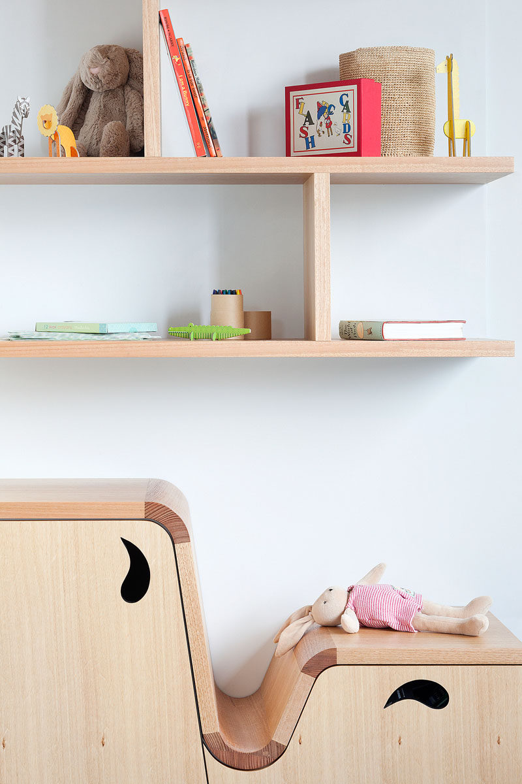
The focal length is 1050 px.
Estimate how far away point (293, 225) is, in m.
1.972
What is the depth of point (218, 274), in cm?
197.1
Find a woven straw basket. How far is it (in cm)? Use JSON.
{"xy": [399, 94], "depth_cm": 181.4}
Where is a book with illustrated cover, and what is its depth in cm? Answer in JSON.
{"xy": [183, 83], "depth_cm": 176.5}
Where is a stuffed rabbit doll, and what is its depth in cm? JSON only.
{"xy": [382, 612], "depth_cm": 177.9}
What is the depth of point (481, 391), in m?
2.005
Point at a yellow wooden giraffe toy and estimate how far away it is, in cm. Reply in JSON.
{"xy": [454, 109], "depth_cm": 184.0}
